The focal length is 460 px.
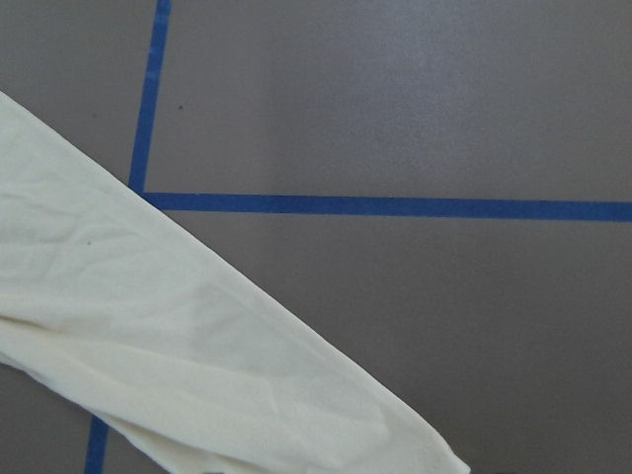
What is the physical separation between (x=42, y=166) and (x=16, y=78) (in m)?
0.066

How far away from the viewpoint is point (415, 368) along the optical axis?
8.83 inches

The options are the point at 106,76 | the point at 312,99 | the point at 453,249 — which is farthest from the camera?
the point at 106,76

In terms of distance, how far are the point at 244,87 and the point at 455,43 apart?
4.81 inches

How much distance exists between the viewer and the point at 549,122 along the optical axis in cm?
24.0

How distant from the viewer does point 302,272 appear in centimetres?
24.1

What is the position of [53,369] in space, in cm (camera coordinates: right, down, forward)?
(-14.2, 7.2, 24.5)

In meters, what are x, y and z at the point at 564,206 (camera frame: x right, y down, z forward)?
(0.125, -0.014, 0.230)

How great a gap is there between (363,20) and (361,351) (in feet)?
0.613

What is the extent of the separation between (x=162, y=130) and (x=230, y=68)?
0.054 meters

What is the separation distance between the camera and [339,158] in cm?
25.1

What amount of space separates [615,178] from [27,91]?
1.126ft

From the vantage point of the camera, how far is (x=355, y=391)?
222 mm

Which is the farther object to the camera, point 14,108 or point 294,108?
point 14,108

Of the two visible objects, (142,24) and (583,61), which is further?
(142,24)

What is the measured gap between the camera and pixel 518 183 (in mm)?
236

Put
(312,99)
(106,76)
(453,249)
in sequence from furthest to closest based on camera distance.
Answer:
(106,76) > (312,99) > (453,249)

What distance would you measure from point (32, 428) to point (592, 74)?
1.160ft

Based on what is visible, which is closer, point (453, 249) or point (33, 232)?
point (453, 249)

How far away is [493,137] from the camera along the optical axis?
242 mm

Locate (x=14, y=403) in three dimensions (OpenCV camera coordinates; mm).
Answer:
(-164, 91, 247)

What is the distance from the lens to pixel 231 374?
0.233 m

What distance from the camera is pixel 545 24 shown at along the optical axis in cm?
25.1
